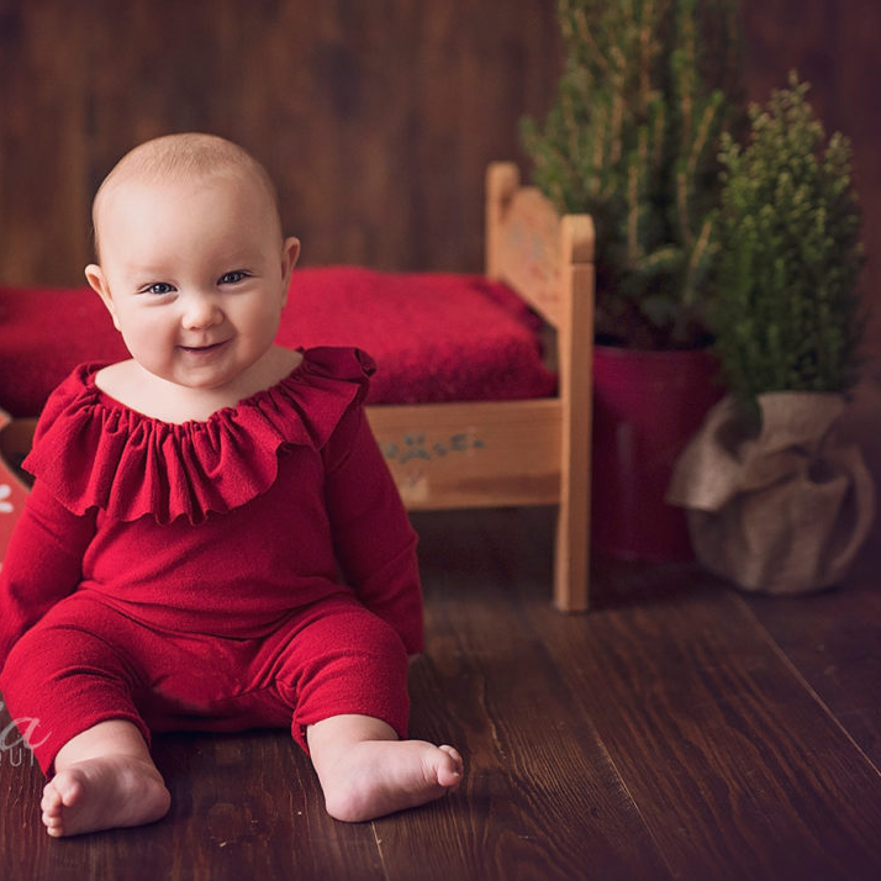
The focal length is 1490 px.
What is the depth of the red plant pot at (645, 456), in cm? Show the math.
Opposite edges: (661, 350), (650, 563)
Physical span: about 30.7 cm
Apparent span = sqrt((661 - 650)^2 + (563 - 350)^2) = 213 px
Distance = focal length * physical span / apparent span = 1490 * 30.7 / 213 = 214.8 cm
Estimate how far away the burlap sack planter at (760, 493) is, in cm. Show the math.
Opposite edges: (668, 493), (874, 493)
Physical span: about 28.8 cm
Apparent span = 874 - 668 = 206 px
Distance = focal length * physical span / apparent span = 1490 * 28.8 / 206 = 208.3 cm
